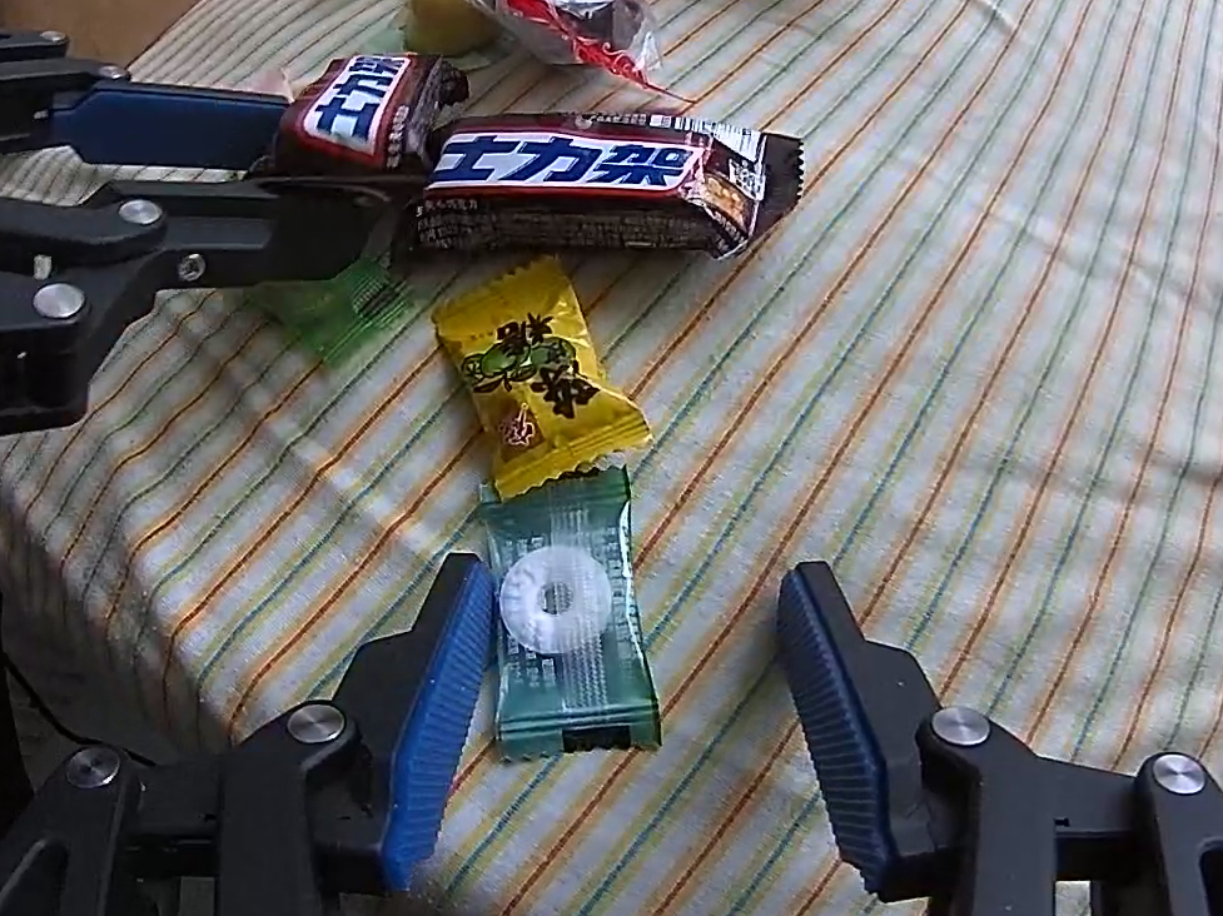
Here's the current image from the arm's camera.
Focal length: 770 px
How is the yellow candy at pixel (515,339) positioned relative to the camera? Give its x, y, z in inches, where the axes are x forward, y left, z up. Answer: (5.6, 0.8, 0.3)
